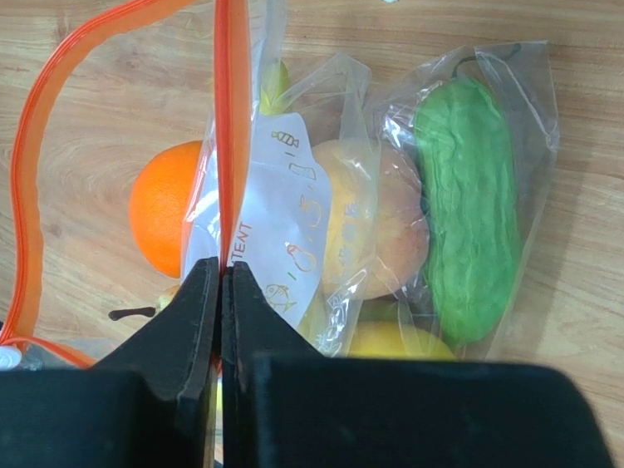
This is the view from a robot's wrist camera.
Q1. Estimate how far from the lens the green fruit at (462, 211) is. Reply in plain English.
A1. About 24.6 cm.

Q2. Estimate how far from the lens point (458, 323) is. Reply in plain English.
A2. About 26.3 cm.

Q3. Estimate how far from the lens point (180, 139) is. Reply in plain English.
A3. About 38.0 cm.

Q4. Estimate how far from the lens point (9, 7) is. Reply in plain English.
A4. About 45.6 cm.

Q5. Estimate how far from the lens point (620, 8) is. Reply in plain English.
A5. About 26.3 cm.

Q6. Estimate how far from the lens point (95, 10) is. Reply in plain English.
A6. About 40.6 cm.

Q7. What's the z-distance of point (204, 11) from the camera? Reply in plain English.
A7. Around 35.9 cm.

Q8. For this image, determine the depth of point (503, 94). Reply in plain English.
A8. 28.0 cm from the camera.

